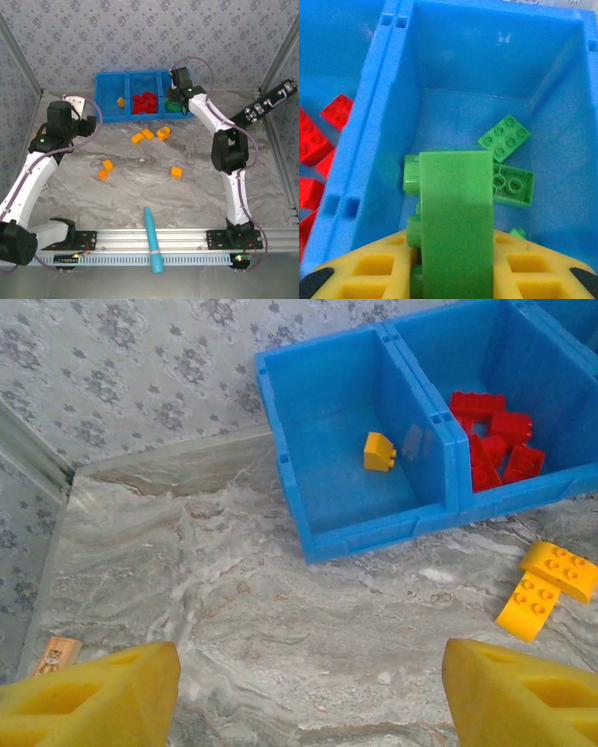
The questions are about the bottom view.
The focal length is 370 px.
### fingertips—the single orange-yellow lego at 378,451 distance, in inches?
14.3in.

